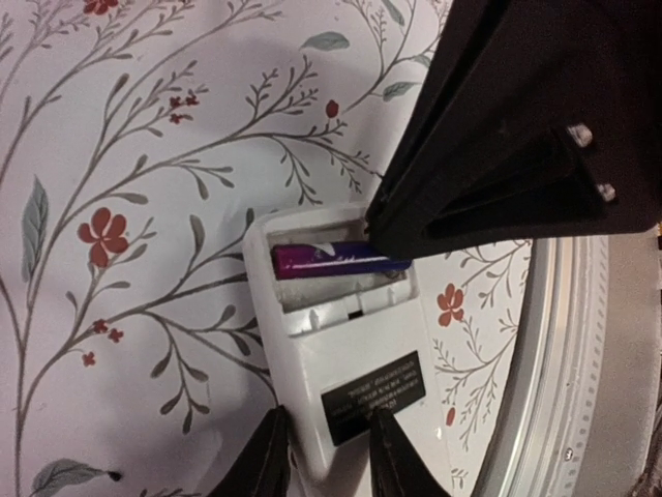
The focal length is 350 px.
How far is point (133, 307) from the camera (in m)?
0.085
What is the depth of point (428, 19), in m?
0.178
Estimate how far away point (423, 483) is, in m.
0.057
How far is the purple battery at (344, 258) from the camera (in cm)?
10.4
